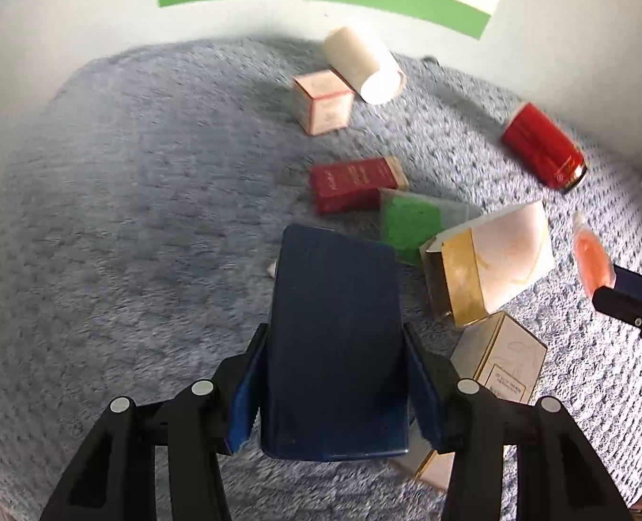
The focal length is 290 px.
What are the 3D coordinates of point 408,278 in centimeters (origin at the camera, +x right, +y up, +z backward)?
(6.2, -1.3, -20.0)

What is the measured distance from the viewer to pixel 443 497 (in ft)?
0.456

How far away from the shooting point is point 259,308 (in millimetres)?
184

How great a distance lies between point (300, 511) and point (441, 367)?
0.469ft

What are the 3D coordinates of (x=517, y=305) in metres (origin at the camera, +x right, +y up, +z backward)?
(0.163, -0.037, -0.201)

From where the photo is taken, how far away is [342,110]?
0.233 metres

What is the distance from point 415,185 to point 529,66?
355 mm

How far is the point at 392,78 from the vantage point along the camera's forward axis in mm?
247

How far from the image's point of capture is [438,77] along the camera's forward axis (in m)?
0.324

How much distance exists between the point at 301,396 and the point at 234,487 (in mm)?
116

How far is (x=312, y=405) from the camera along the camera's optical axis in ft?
0.295

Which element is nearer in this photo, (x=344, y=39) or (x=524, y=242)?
(x=524, y=242)

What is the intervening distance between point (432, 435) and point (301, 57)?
0.391 meters

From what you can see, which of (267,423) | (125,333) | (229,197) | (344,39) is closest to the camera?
(267,423)

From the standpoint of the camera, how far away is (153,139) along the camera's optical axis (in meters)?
0.233

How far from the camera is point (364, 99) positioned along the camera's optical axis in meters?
0.266

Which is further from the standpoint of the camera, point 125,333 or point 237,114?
point 237,114

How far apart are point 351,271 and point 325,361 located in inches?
1.45

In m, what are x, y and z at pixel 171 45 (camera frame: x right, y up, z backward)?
(-0.236, 0.330, -0.314)

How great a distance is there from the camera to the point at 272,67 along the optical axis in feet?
0.952

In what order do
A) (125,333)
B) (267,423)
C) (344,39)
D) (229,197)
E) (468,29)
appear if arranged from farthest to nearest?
(468,29) > (344,39) > (229,197) > (125,333) > (267,423)

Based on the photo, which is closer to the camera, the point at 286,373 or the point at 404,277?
the point at 286,373

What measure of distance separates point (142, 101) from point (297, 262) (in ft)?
1.014
